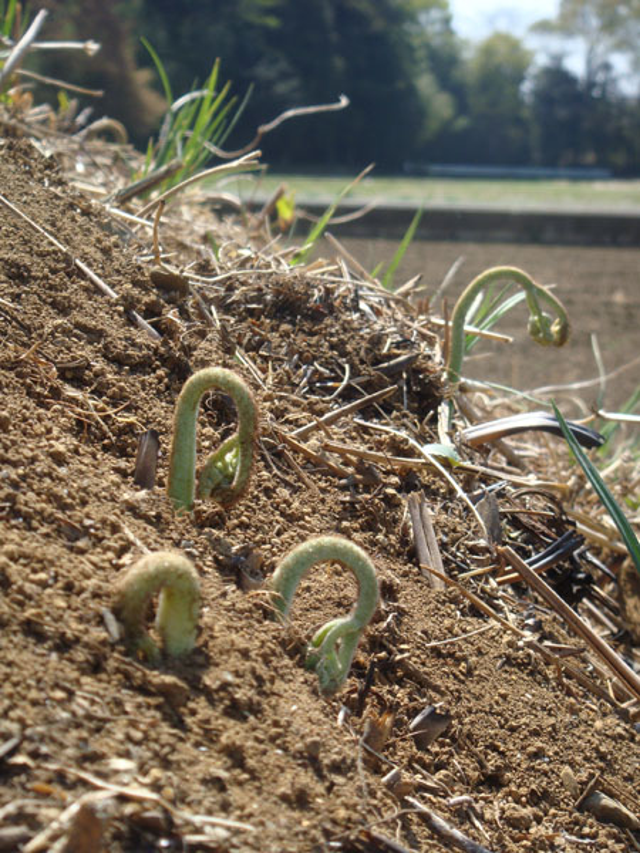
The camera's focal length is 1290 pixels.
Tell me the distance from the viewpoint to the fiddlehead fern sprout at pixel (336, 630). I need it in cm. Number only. 60.2
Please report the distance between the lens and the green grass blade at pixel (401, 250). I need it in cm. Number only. 93.3
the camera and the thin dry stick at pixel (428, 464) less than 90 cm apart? yes
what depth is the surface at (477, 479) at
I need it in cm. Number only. 76.8
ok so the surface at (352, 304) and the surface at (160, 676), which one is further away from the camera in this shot surface at (352, 304)
